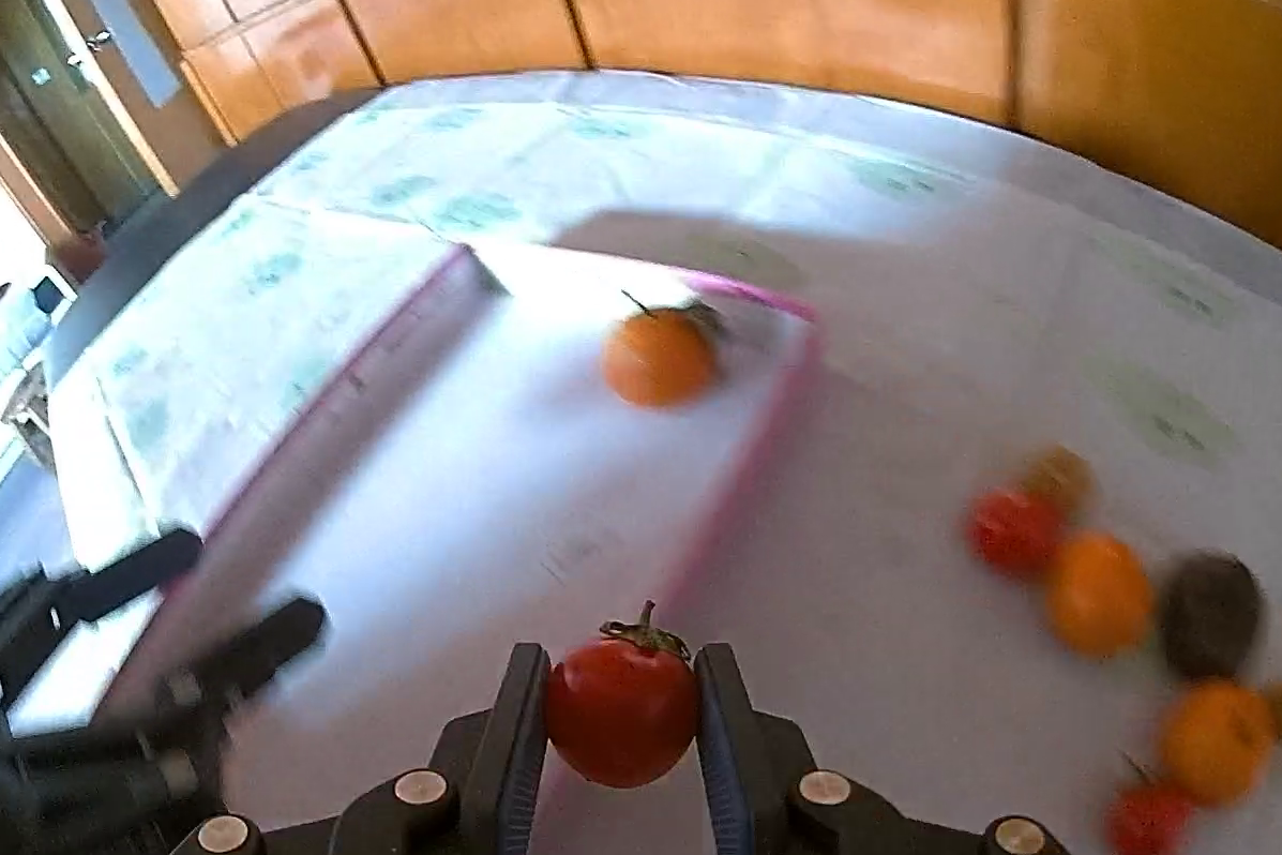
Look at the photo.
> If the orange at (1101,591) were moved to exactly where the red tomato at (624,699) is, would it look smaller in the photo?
no
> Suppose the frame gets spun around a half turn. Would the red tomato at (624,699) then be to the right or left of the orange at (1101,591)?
right
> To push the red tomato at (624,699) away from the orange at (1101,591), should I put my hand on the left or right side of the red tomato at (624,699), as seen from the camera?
right
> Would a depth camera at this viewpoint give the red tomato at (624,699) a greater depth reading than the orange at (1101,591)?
no
